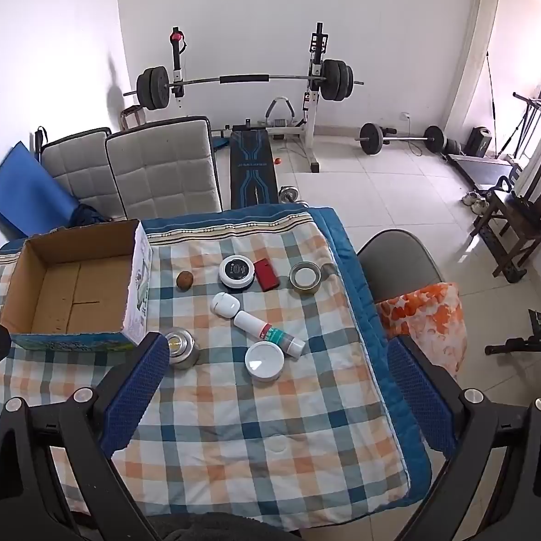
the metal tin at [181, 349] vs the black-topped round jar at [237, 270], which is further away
the black-topped round jar
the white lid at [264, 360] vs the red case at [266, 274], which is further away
the red case
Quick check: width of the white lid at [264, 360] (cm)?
roughly 7.5 cm
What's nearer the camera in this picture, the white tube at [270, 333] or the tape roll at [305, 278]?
the white tube
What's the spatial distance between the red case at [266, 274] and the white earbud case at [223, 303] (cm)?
roughly 12.3 cm
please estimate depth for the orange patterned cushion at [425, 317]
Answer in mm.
roughly 516 mm
